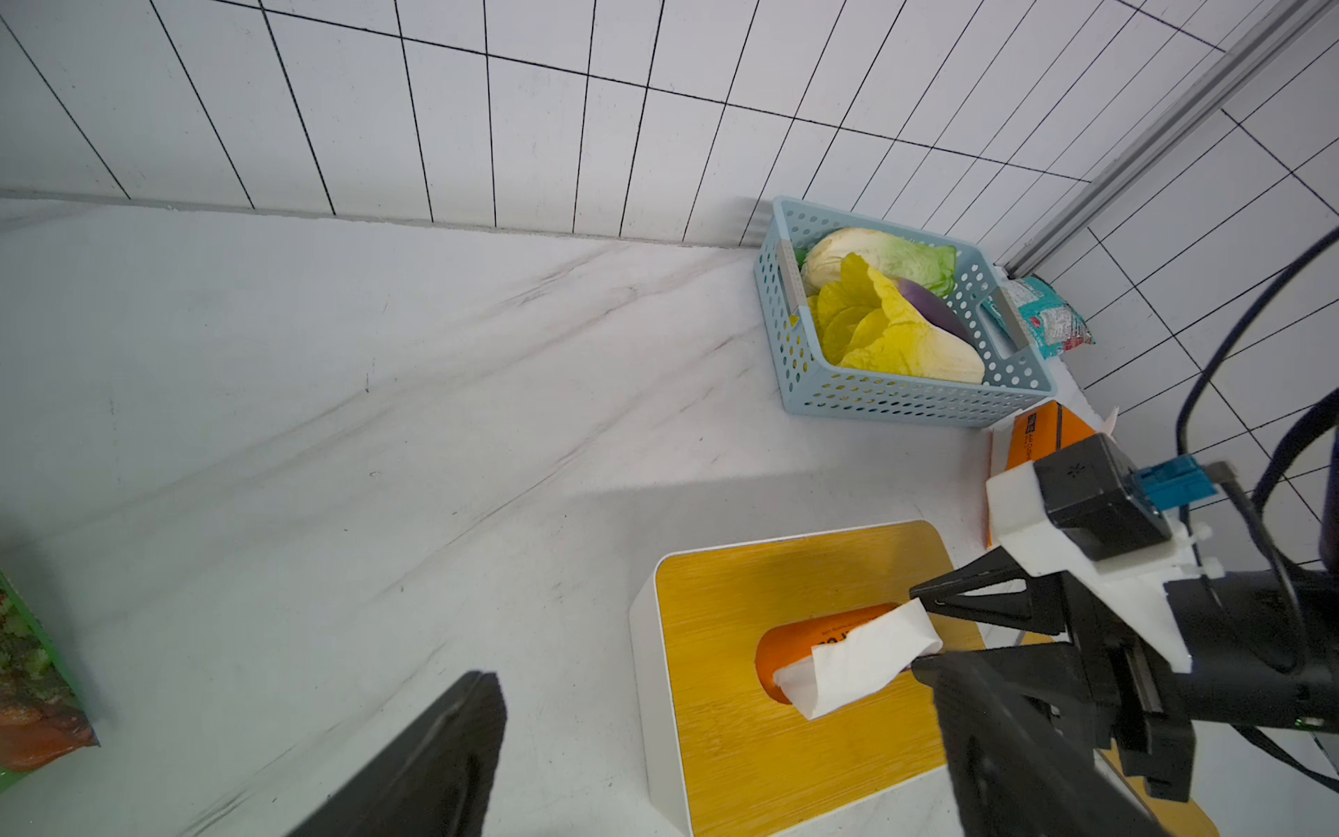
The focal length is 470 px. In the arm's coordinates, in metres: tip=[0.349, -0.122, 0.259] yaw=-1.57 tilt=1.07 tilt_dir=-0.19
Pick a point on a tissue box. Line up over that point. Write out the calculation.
Tissue box: pixel (750, 768)
Going straight down, the gripper lands at: (563, 724)
Gap right in the image ≈ 0.081 m
Gap up in the image ≈ -0.018 m
Image right, in the arm's axes = (cos(yaw), sin(yaw)) = (cos(-1.57), sin(-1.57)) = (0.001, -1.000)
Image up, in the arm's axes = (-sin(yaw), cos(yaw)) = (1.000, 0.001)
Move = gap right × image right + gap up × image up = 0.081 × (0.001, -1.000) + (-0.018) × (1.000, 0.001) = (-0.018, -0.081) m
New position = tip + move = (0.349, -0.122) + (-0.018, -0.081) = (0.331, -0.203) m
Distance to move = √((-0.018)² + (-0.081)²) = 0.083 m
Lined up already (within 0.02 m)? 0.083 ≥ 0.02, so no
